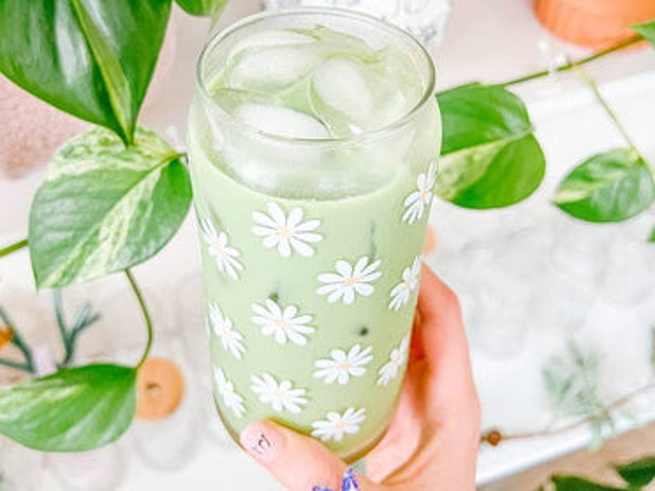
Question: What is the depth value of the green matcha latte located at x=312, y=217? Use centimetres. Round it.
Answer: 43

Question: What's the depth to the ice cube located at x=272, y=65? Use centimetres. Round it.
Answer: 46

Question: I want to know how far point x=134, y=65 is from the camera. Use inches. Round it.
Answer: 19

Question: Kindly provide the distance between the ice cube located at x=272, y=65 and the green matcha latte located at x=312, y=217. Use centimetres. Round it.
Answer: 6

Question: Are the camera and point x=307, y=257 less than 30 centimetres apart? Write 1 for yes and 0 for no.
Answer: 0

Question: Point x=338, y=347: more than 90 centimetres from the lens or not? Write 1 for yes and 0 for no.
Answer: 0

